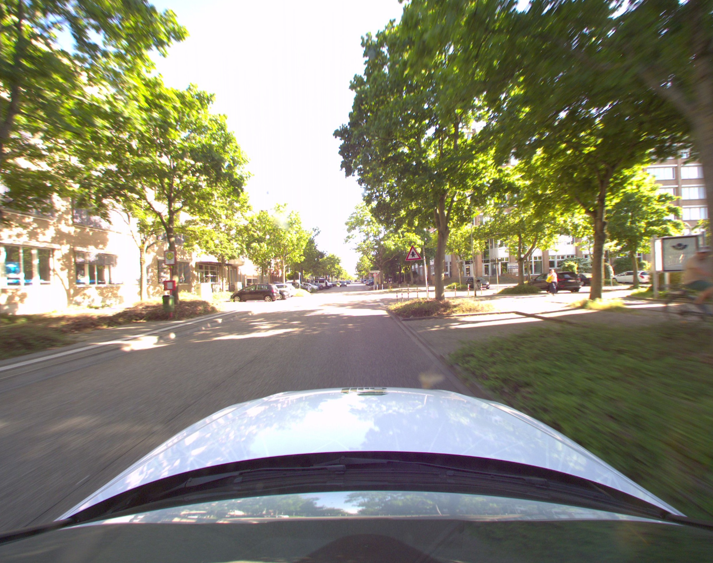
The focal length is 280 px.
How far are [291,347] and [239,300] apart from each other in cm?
1885

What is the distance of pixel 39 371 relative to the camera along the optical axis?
535 centimetres

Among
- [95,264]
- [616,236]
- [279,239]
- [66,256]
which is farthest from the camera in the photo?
[279,239]

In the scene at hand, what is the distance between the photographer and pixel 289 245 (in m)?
33.3

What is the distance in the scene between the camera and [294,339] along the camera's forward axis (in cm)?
760

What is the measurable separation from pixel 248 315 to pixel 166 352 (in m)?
8.43

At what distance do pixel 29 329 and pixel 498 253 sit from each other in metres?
50.0

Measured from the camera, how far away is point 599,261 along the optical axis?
9.75 metres

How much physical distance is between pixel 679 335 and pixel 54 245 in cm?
2668

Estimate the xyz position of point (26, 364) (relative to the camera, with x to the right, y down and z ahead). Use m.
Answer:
(-6.49, 1.62, 5.60)

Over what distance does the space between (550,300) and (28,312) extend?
27699 millimetres

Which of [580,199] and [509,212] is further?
[509,212]

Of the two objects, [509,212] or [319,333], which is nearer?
[319,333]

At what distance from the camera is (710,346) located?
10.6 ft

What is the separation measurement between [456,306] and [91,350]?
1136cm

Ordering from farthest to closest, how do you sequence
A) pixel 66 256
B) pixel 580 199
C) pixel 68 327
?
pixel 66 256
pixel 580 199
pixel 68 327

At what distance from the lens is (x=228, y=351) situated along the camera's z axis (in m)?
6.47

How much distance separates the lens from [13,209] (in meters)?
11.1

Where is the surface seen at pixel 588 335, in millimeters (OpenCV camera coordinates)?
(3410, 784, 4075)

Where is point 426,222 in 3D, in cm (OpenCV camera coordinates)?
(401, -336, 1610)

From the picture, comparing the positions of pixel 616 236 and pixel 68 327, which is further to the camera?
pixel 616 236

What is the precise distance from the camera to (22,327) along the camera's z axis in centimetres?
709

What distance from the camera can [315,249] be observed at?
44319 mm
